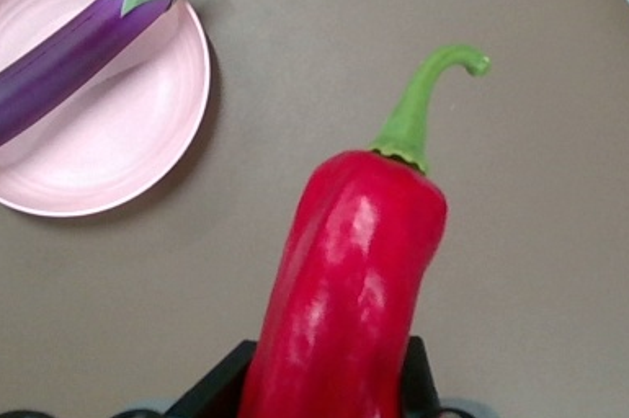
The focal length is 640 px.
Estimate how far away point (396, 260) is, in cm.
13.2
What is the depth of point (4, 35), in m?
0.469
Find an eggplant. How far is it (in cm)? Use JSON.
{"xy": [35, 85], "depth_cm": 41.5}
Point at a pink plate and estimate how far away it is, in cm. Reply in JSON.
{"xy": [159, 126], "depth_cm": 46.1}
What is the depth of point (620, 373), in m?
0.445
